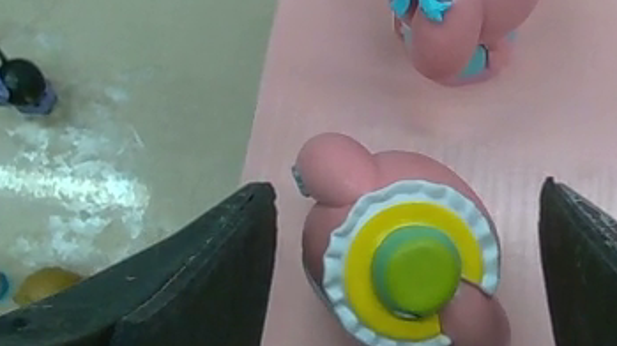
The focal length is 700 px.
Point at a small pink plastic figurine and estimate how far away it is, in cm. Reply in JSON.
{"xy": [400, 235], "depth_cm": 13.0}
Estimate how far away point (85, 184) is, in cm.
52.3
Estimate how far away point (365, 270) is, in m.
0.132
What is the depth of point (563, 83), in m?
0.198
